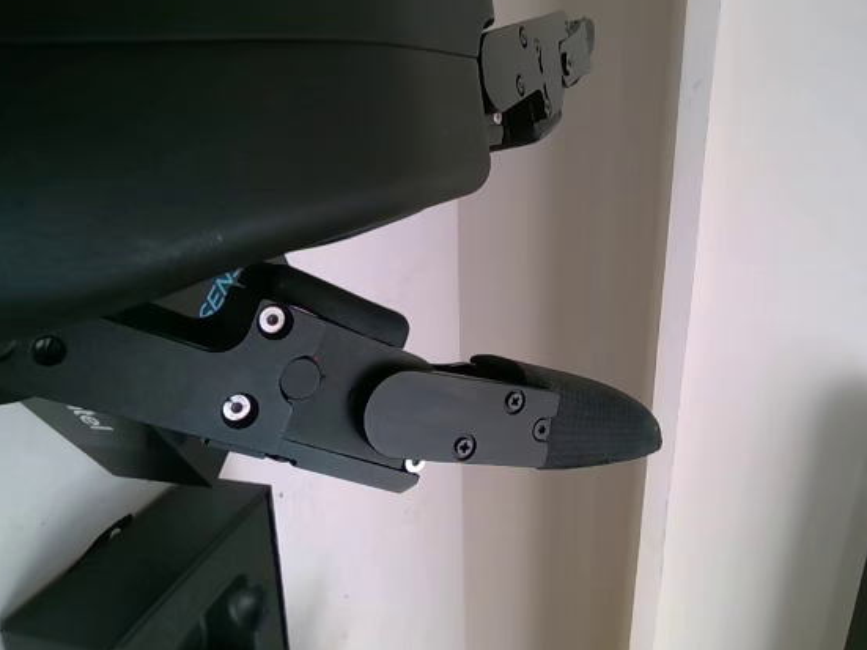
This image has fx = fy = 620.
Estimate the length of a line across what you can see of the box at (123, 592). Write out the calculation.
Actual span ≈ 5.6 cm
Endpoints: (38, 592), (280, 592)
Span in pixels = 280 - 38 = 242 px
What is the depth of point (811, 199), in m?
0.396
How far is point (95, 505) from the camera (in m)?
0.141
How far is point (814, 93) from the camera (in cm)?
37.9
